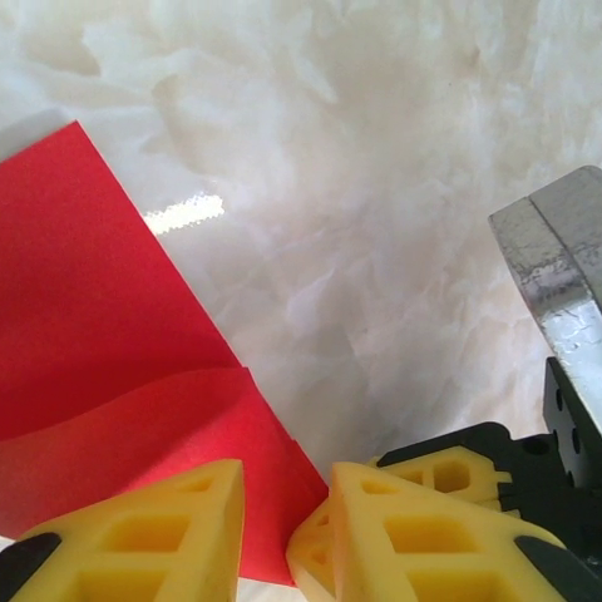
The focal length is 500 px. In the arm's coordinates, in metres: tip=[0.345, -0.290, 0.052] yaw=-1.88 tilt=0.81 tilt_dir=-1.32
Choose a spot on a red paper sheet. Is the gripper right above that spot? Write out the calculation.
Red paper sheet: pixel (64, 376)
Where the gripper would land: (190, 438)
Offset right in the image ≈ -0.028 m
Offset up in the image ≈ 0.018 m
Image right, in the arm's axes = (cos(yaw), sin(yaw)) = (cos(-1.88), sin(-1.88)) = (-0.304, -0.953)
Image up, in the arm's axes = (-sin(yaw), cos(yaw)) = (0.953, -0.304)
Move = offset right × image right + offset up × image up = -0.028 × (-0.304, -0.953) + 0.018 × (0.953, -0.304) = (0.026, 0.021) m
New position = tip + move = (0.345, -0.290) + (0.026, 0.021) = (0.371, -0.269) m
Length of the move = √(0.026² + 0.021²) = 0.033 m
Lined up (within 0.02 m)? 0.033 ≥ 0.02, so no
